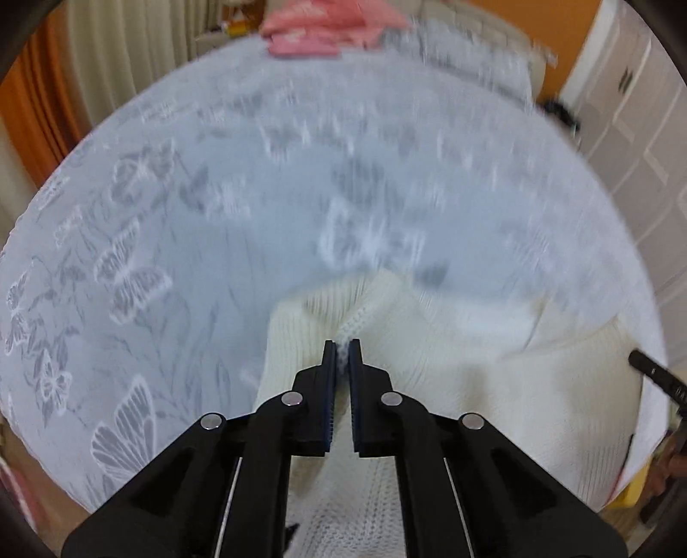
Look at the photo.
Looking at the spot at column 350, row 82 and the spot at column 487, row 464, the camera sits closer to the spot at column 487, row 464.
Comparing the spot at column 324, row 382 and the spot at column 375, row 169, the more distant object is the spot at column 375, row 169.
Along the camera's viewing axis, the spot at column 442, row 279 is 26.0 centimetres out.
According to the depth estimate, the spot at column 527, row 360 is 18.5 centimetres from the camera.
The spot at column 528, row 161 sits 49.2 centimetres from the camera.
